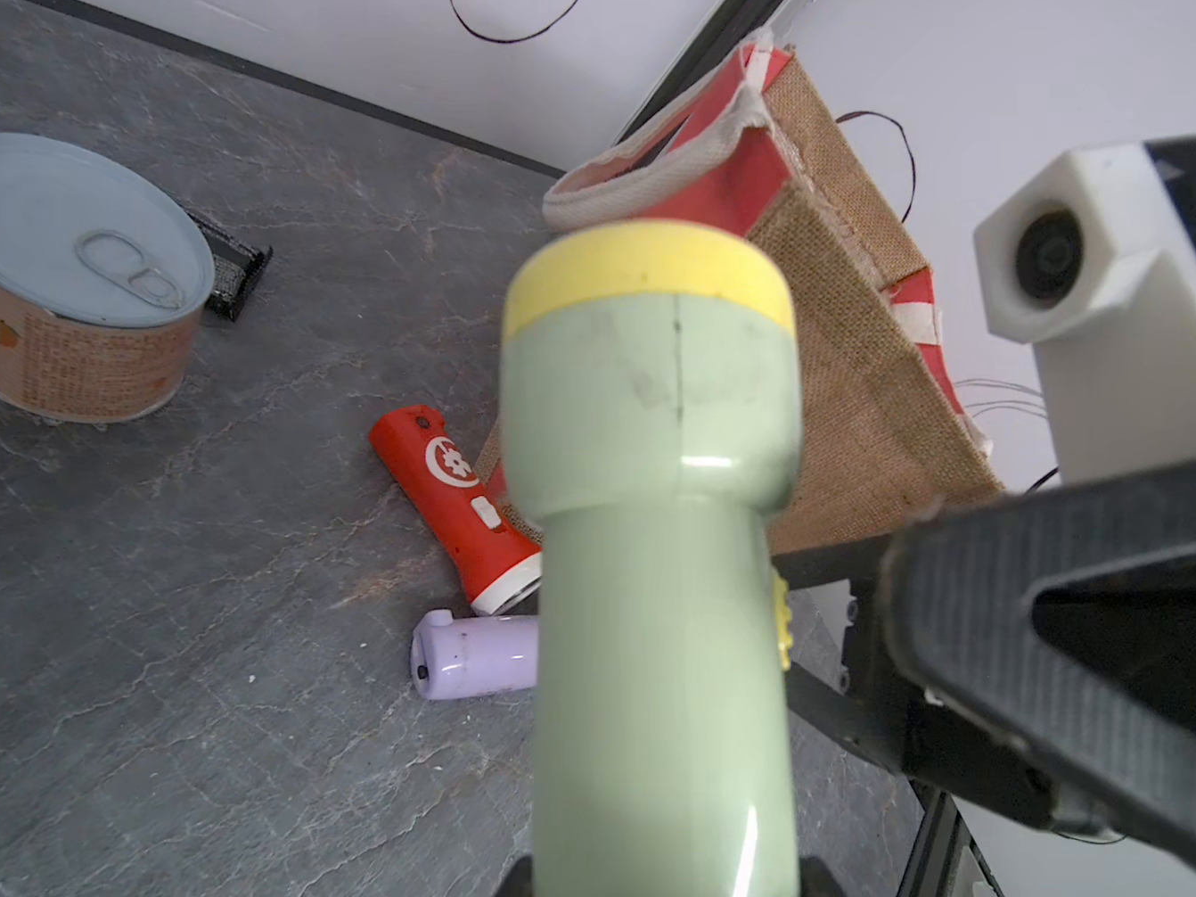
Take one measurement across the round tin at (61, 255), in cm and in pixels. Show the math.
True size ≈ 9.5 cm
Edge pixels: (5, 402), (100, 155)
Size in the image = √((100 − 5)² + (402 − 155)²) = 265 px
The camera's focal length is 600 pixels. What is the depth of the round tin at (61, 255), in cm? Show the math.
Distance = focal length × true size ÷ size in the image = 600 × 9.5 ÷ 265 = 21.5 cm
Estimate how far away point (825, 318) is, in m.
0.27
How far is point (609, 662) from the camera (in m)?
0.07
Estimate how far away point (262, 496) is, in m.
0.28
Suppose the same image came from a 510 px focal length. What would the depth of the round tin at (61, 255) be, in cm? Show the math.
Distance = focal length × true size ÷ size in the image = 510 × 9.5 ÷ 265 = 18.3 cm
